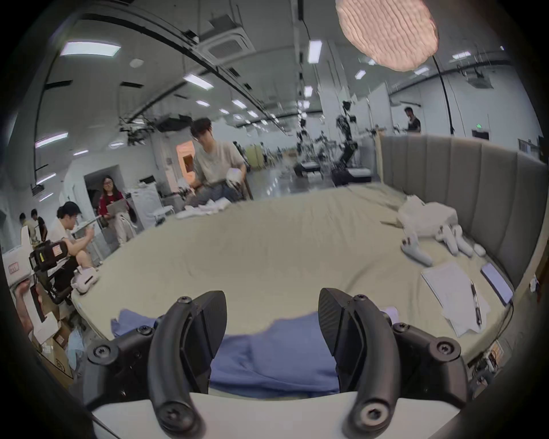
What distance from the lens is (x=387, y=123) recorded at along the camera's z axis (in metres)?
1.961

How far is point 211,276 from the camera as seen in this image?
47.7 centimetres

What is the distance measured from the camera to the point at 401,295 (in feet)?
0.891

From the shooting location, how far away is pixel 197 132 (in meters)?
1.203

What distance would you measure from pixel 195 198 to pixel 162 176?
7226mm

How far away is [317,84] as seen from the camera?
16.683 ft

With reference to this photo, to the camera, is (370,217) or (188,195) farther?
(188,195)

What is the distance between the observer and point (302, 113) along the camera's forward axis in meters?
6.493

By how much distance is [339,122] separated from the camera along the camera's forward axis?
2296 mm

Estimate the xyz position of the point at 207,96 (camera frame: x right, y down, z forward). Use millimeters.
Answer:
(-3074, -5626, 5615)

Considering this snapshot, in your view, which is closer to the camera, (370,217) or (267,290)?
(267,290)

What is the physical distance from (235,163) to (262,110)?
7087 mm

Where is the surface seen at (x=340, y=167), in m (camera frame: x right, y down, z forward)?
(1.147, -0.902, 2.581)

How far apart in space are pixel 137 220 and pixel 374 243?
124.57 inches

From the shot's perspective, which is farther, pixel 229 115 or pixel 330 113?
pixel 229 115

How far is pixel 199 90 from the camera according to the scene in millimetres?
5019

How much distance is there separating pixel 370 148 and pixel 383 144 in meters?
2.831

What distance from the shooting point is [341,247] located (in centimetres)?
49.3

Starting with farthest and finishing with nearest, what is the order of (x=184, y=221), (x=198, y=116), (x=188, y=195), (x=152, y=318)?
(x=198, y=116) > (x=188, y=195) > (x=184, y=221) > (x=152, y=318)

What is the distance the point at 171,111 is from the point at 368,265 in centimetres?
876.1

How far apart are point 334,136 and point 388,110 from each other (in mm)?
3576

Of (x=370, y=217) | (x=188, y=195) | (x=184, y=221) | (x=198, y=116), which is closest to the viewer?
(x=370, y=217)

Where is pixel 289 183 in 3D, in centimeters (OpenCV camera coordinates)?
(34.8, -88.1, 384.0)
